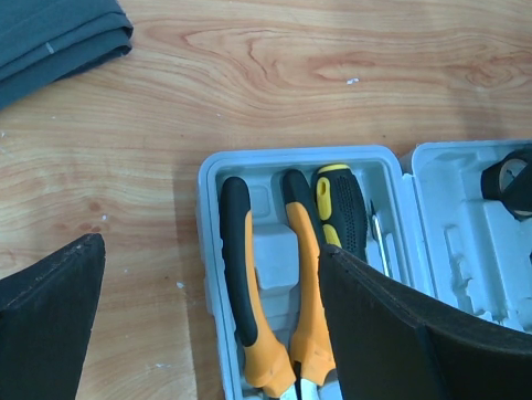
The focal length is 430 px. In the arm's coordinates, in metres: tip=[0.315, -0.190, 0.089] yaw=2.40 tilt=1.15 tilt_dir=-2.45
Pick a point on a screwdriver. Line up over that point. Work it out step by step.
Screwdriver: at (339, 193)
Going straight down, the gripper lands at: (168, 268)
Offset right in the picture ≈ 0.082 m
Offset up in the picture ≈ 0.040 m
Picture right, in the arm's axes = (cos(yaw), sin(yaw)) = (cos(2.40), sin(2.40)) = (-0.737, 0.675)
Picture up, in the arm's axes = (-sin(yaw), cos(yaw)) = (-0.675, -0.737)
Move = offset right * picture right + offset up * picture up = 0.082 * (-0.737, 0.675) + 0.040 * (-0.675, -0.737) = (-0.087, 0.026) m
Goal = tip + move = (0.315, -0.190) + (-0.087, 0.026) = (0.228, -0.164) m
Distance to move = sqrt((-0.087)^2 + 0.026^2) = 0.091 m
Lined up before moving (within 0.02 m)? 0.091 >= 0.02, so no
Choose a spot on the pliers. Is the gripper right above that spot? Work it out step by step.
Pliers: at (287, 380)
Going straight down, the gripper lands at: (168, 268)
Offset right in the picture ≈ 0.054 m
Offset up in the picture ≈ -0.051 m
Picture right, in the arm's axes = (cos(yaw), sin(yaw)) = (cos(2.40), sin(2.40)) = (-0.737, 0.675)
Picture up, in the arm's axes = (-sin(yaw), cos(yaw)) = (-0.675, -0.737)
Move = offset right * picture right + offset up * picture up = 0.054 * (-0.737, 0.675) + (-0.051) * (-0.675, -0.737) = (-0.005, 0.074) m
Goal = tip + move = (0.315, -0.190) + (-0.005, 0.074) = (0.310, -0.116) m
Distance to move = sqrt((-0.005)^2 + 0.074^2) = 0.074 m
Lined up (within 0.02 m)? 0.074 >= 0.02, so no
